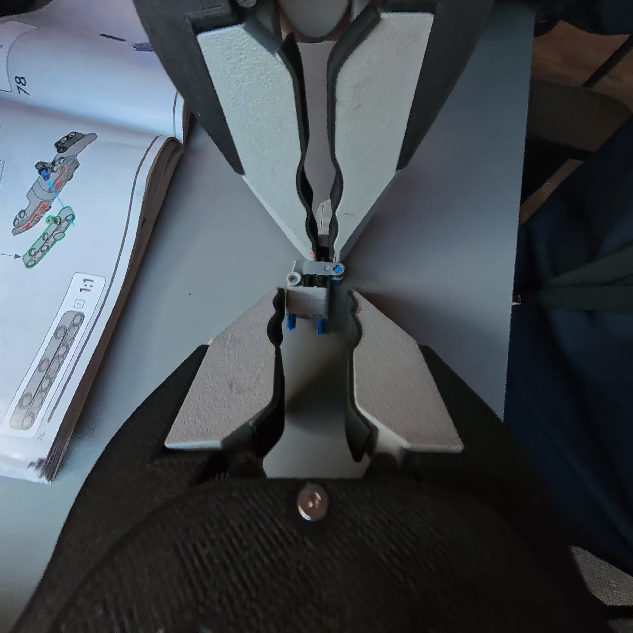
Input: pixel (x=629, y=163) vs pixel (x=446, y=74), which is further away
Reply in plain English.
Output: Probably pixel (x=629, y=163).
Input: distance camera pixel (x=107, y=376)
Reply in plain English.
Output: Somewhere near 13.6 centimetres.
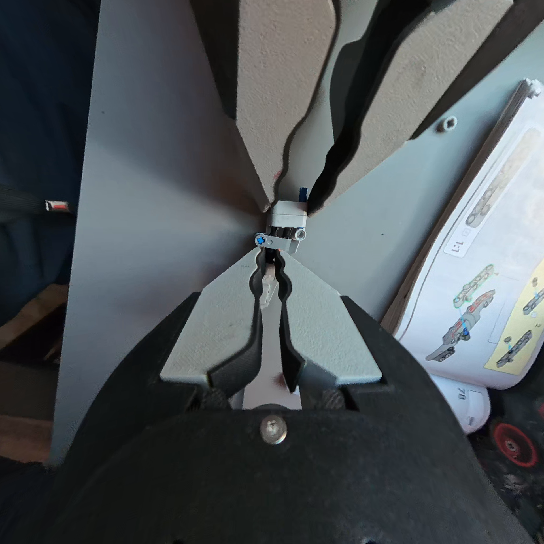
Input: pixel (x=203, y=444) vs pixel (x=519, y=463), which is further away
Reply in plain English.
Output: Probably pixel (x=519, y=463).
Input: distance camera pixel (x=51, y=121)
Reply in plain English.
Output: Somewhere near 17.6 centimetres.
